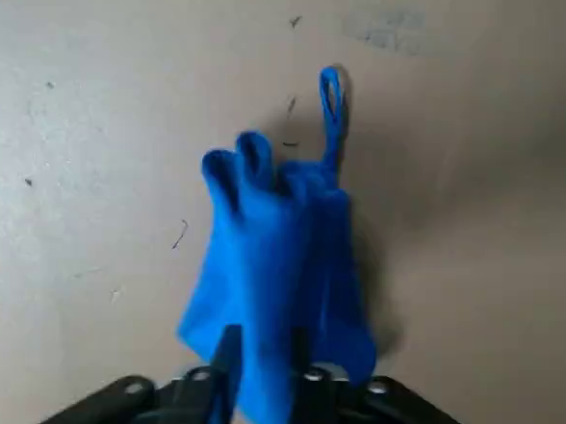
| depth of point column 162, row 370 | 25.7 cm. |
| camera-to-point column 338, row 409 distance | 9.3 cm. |
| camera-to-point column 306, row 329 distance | 15.5 cm. |
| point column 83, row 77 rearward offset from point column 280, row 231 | 4.0 cm. |
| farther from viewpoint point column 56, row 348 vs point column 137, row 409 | Point column 56, row 348. |
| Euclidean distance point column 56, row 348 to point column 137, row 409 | 19.8 cm. |
